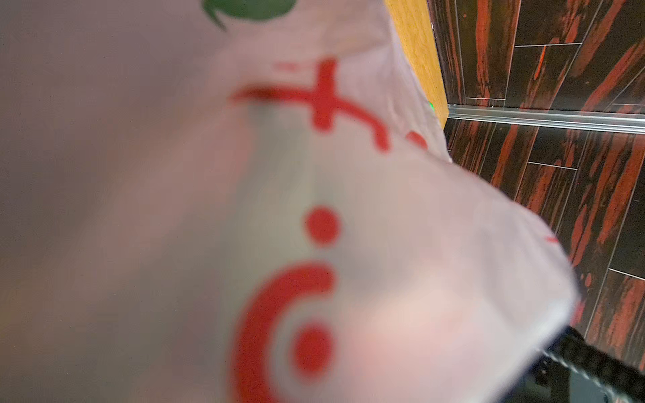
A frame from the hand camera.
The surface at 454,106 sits 802 mm from the camera.
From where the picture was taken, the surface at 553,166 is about 663 mm away.
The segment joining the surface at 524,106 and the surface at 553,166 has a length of 187 mm.
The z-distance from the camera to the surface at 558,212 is 640 mm.
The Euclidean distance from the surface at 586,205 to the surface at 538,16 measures 488 mm.
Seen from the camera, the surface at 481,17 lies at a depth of 469 mm.
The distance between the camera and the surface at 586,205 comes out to 614 mm.
